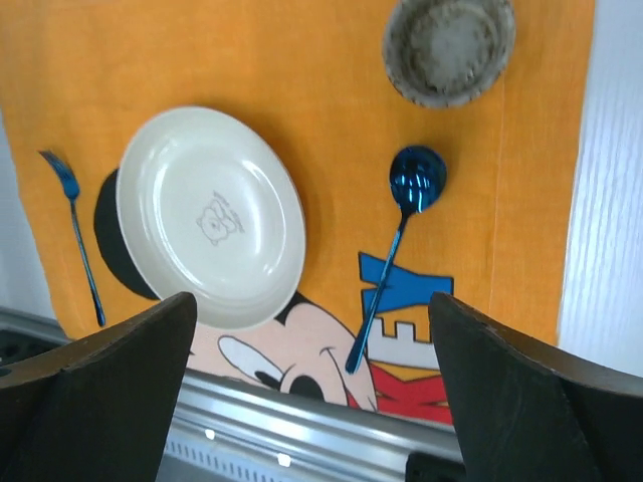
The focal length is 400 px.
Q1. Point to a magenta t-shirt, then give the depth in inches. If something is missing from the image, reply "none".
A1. none

